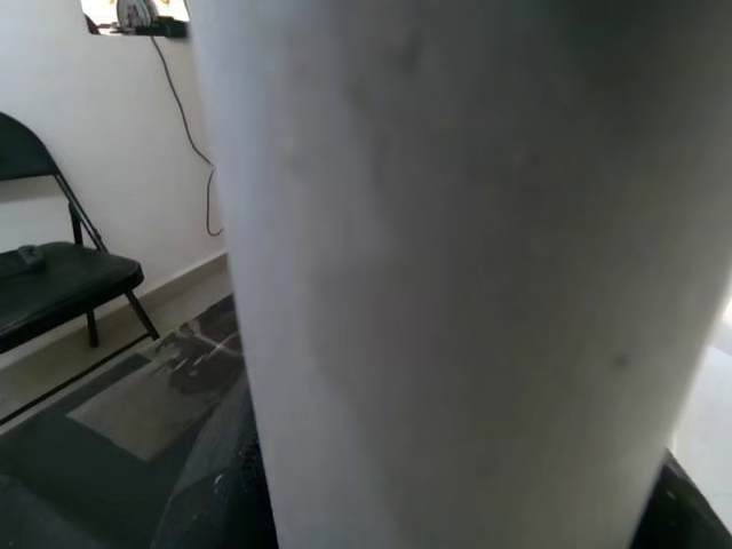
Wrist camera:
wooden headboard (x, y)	Wooden headboard not visible
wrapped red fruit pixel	Wrapped red fruit not visible
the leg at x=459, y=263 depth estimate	5 centimetres
